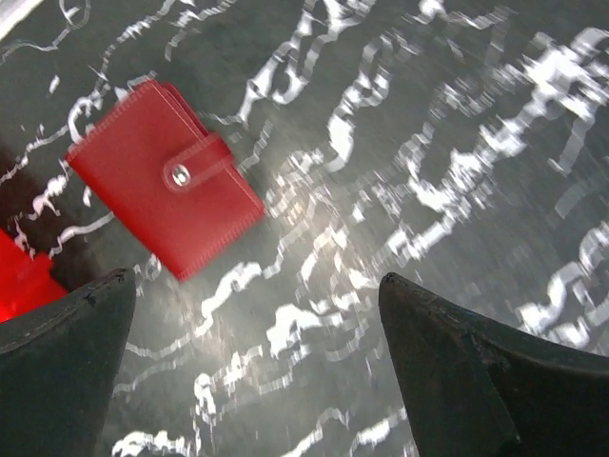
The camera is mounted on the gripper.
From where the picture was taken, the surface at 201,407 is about 30 cm away.
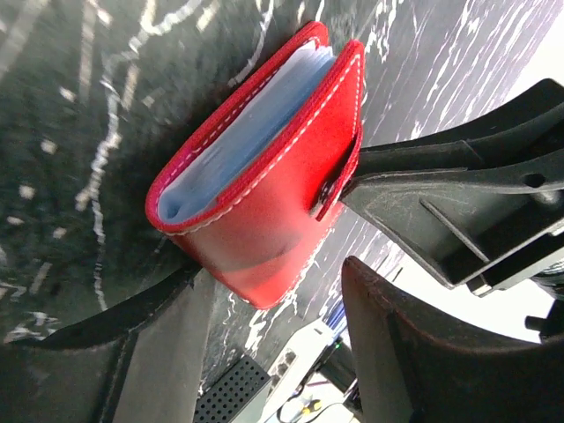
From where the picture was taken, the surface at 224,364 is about 24 cm away.
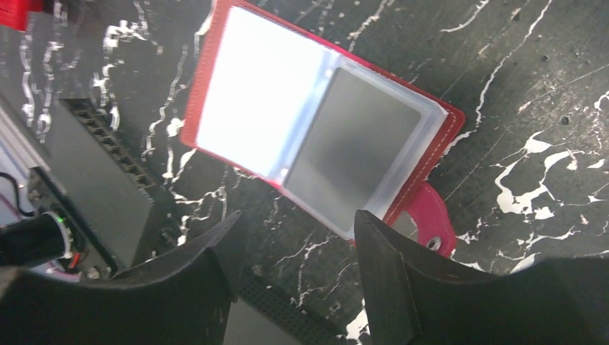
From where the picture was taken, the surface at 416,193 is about 18 cm away.
